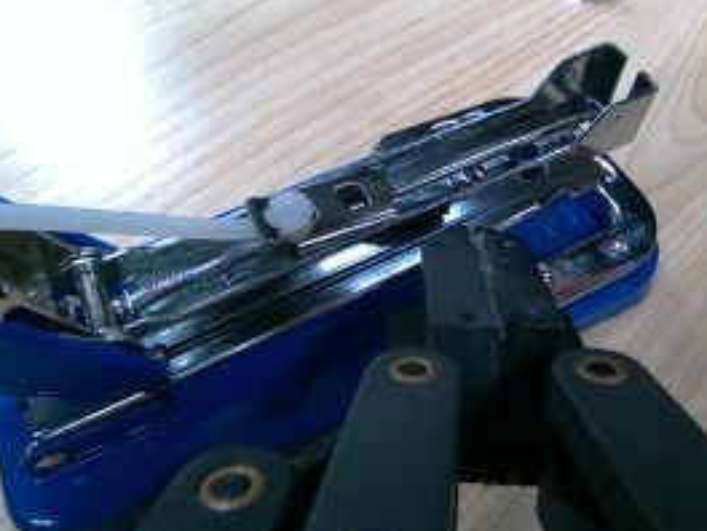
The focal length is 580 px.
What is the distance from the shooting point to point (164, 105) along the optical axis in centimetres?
16.3

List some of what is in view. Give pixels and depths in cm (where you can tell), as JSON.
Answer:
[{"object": "blue stapler", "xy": [287, 392], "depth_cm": 9.3}, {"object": "white plastic pusher rod", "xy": [46, 221]}]

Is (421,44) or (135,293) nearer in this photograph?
(135,293)

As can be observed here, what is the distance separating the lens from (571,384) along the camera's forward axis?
67mm

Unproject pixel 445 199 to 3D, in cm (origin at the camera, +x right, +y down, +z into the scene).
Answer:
(1.6, -1.2, 10.2)

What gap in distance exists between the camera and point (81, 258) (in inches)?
3.37

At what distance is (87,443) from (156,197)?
0.065 meters

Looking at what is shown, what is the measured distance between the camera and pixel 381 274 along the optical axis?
9.6cm

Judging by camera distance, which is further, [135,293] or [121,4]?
[121,4]

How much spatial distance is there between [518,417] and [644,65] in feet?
0.474

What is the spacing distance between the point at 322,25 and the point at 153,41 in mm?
50

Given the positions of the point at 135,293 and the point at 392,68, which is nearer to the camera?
the point at 135,293

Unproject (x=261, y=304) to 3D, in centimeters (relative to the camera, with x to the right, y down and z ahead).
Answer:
(-1.6, 0.7, 10.2)

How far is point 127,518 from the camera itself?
9.5 cm

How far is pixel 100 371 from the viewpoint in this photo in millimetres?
90

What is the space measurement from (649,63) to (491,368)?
0.475ft

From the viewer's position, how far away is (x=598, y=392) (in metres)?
0.065

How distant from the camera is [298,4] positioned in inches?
7.49
